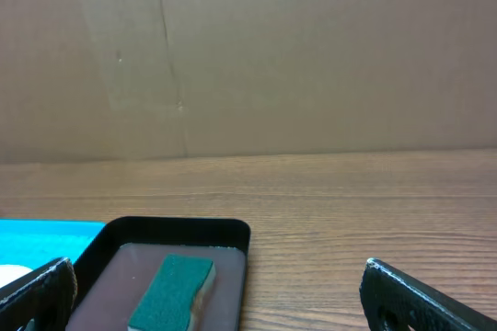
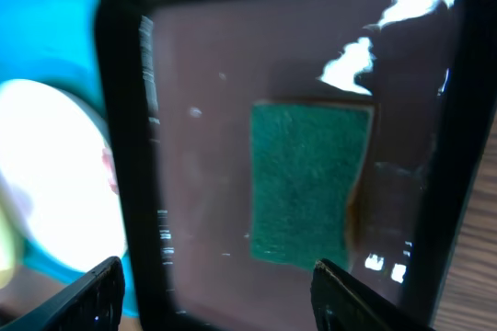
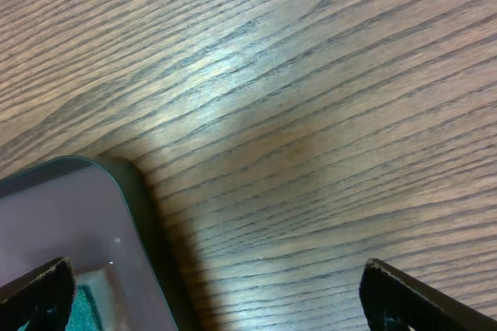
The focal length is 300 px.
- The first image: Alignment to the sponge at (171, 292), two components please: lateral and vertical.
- Lining up the fingers on the sponge at (171, 292) means moving them 4.4 cm left and 15.9 cm down.
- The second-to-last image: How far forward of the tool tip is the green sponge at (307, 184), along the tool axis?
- The axial distance from the jaws to the green sponge at (307, 184) is 6.4 cm.
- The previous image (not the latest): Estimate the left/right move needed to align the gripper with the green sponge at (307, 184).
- I need to move sideways to line up with the green sponge at (307, 184), and the move is 4.6 cm right.
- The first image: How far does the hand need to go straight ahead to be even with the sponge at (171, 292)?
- The sponge at (171, 292) lies ahead of the gripper tips, along the gripper axis, by 13.7 cm.
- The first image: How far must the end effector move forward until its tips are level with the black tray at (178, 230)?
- The remaining forward travel before the fingers are even with the black tray at (178, 230) is 23.9 cm.
